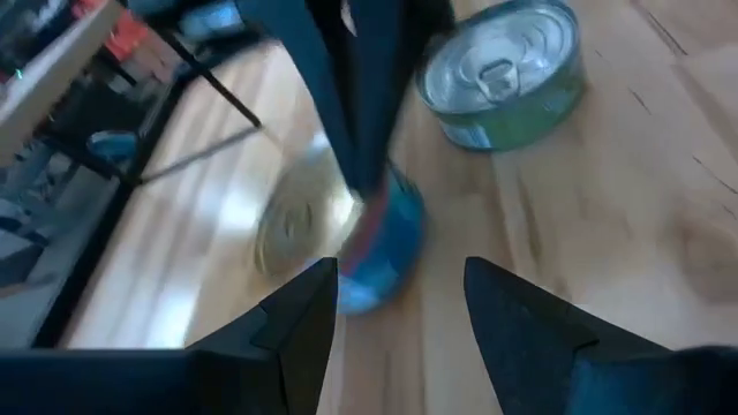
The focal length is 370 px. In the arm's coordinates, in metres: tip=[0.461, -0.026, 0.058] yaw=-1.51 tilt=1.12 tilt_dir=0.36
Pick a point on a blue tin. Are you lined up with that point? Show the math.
Blue tin: at (386, 236)
Where the gripper would land, going straight down: (479, 345)
Error right in the image ≈ -0.022 m
Error up in the image ≈ 0.039 m
Image right, in the arm's axes = (cos(yaw), sin(yaw)) = (cos(-1.51), sin(-1.51)) = (0.061, -0.998)
Image up, in the arm's axes = (-sin(yaw), cos(yaw)) = (0.998, 0.061)
Move = error right × image right + error up × image up = -0.022 × (0.061, -0.998) + 0.039 × (0.998, 0.061) = (0.038, 0.024) m
Goal = tip + move = (0.461, -0.026) + (0.038, 0.024) = (0.499, -0.002) m
Distance to move = √(0.038² + 0.024²) = 0.045 m
Lined up (within 0.02 m)? 0.045 ≥ 0.02, so no
